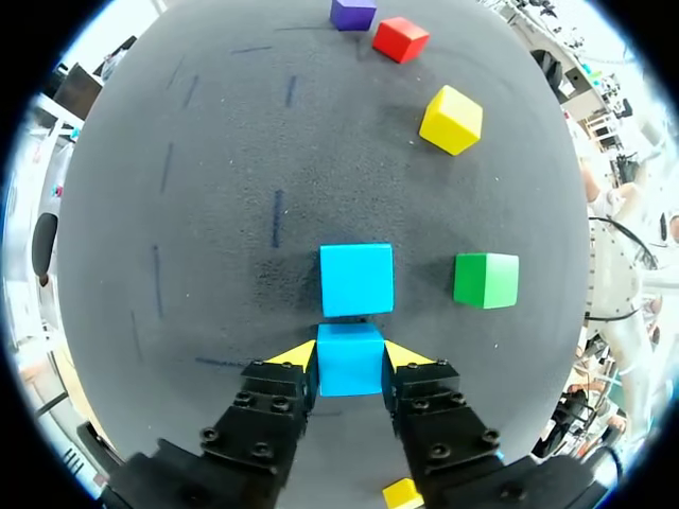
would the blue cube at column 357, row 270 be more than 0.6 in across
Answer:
yep
